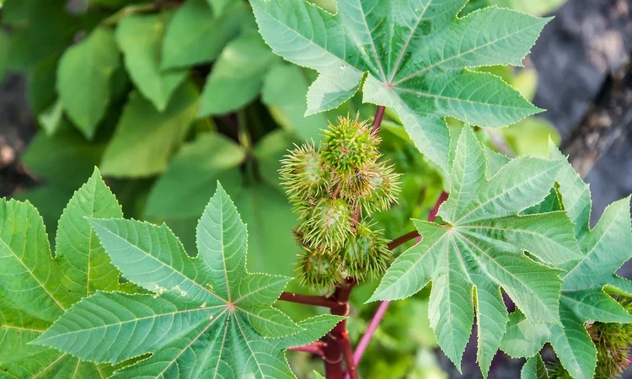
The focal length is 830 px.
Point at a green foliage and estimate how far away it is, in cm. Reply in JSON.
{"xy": [184, 305], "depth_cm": 37.0}
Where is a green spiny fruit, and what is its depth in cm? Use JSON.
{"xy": [349, 146], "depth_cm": 37.1}
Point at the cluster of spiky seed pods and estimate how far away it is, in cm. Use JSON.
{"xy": [339, 205], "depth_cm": 37.0}
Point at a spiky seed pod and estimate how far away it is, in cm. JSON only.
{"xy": [303, 173], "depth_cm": 37.9}
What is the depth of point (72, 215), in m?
0.38
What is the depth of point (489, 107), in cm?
39.2
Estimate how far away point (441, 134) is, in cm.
38.8
